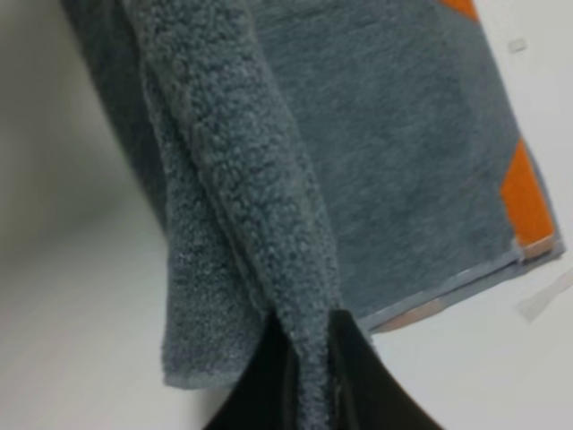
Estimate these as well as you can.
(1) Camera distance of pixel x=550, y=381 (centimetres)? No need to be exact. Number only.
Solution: 26
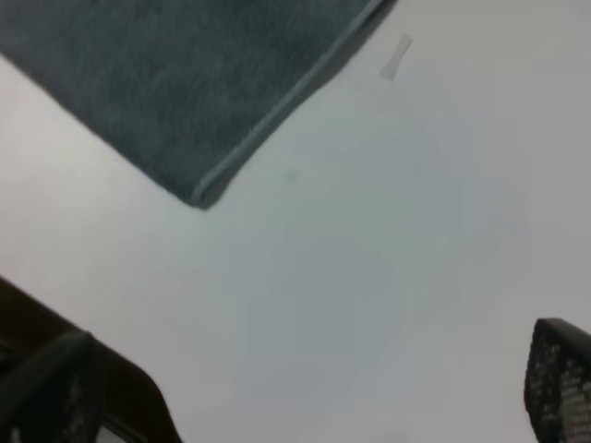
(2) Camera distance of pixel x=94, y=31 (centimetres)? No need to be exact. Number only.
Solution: 39
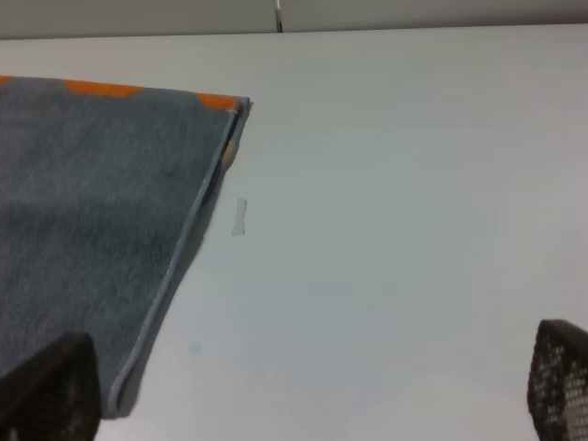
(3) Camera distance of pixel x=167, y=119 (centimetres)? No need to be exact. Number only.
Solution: 56
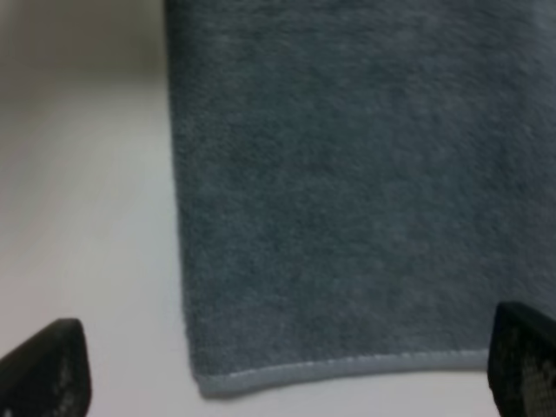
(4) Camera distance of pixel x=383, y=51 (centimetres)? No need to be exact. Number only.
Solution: 22
